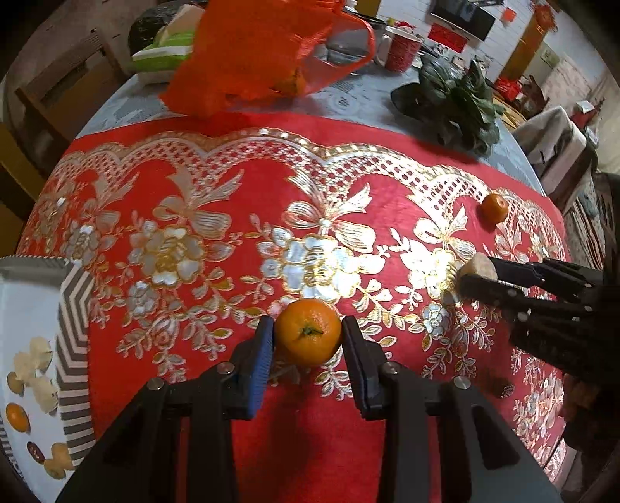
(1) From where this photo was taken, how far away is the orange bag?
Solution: 6.2 inches
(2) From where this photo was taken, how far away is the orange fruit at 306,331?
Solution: 4.1 inches
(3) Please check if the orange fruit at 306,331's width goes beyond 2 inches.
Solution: No
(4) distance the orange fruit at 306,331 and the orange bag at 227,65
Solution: 9.3 inches
